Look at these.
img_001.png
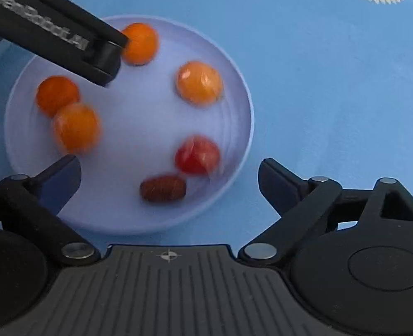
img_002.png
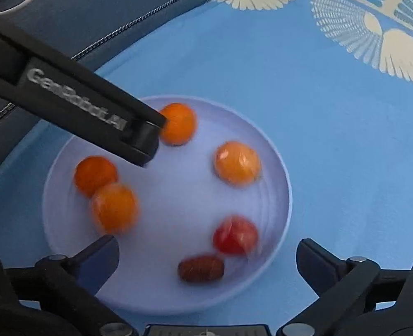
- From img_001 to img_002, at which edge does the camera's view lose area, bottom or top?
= bottom
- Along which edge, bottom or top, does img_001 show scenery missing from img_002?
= bottom
